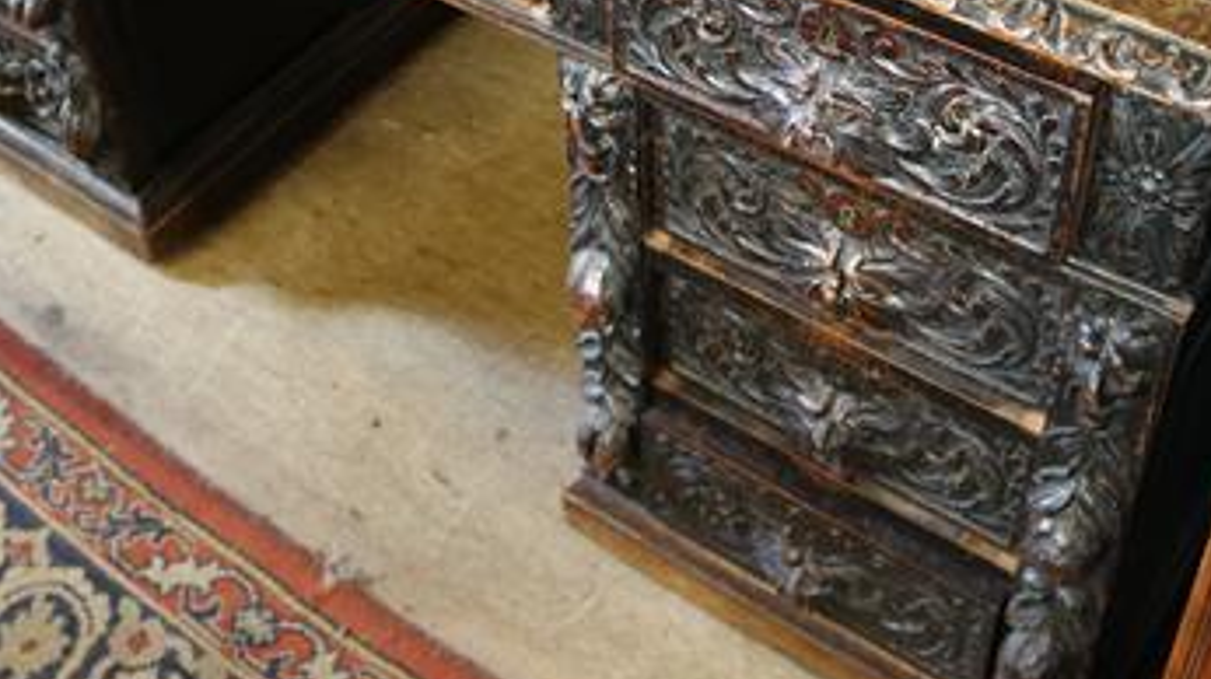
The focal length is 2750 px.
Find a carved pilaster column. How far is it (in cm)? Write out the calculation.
Location: (607, 260)
Edges: (596, 68), (614, 481)
Size in pixels = sqrt((614 - 596)^2 + (481 - 68)^2) = 413 px
Physical size ≈ 37.0 cm
Distance from the camera = focal length * physical size / size in pixels = 2750 * 37.0 / 413 = 246.4 cm
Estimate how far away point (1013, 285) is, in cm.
218.2
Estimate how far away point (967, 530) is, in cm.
239.8
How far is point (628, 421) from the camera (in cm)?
259.2
